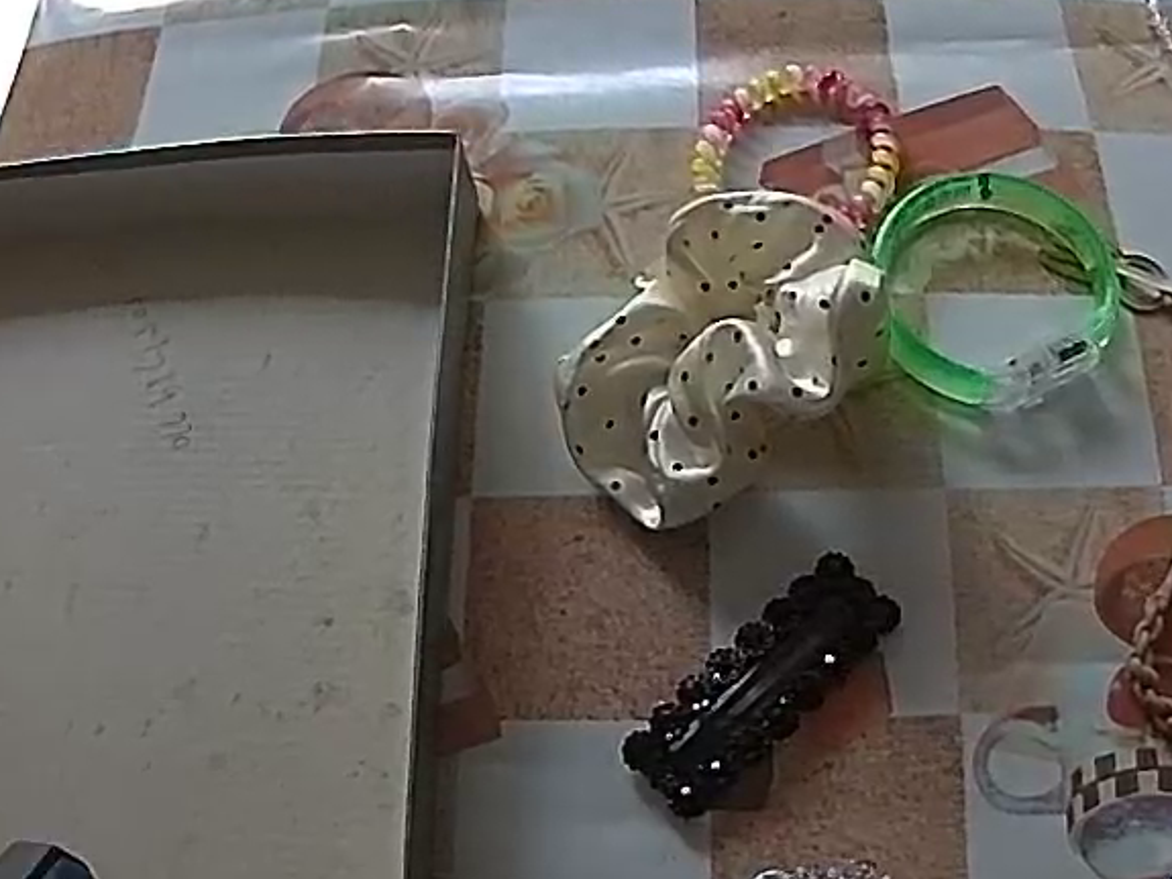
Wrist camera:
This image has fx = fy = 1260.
Give the white scrunchie's coordinates in the camera frame, in centimeters, with axes x right, y down, z forward. Answer: (3.2, -4.2, 31.7)
